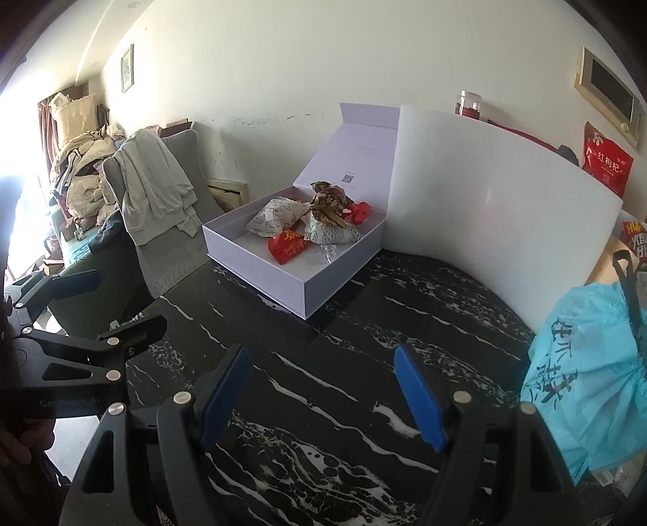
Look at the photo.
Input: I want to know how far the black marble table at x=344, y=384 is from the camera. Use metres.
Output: 0.235 metres.
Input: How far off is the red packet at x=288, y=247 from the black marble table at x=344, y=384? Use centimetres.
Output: 22.8 centimetres.
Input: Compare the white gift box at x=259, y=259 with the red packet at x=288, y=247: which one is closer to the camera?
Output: The white gift box.
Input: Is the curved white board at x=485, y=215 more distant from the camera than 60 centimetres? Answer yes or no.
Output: No.
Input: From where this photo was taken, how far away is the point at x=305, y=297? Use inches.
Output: 10.9 inches.
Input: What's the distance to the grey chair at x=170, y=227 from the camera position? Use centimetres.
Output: 80.7 centimetres.
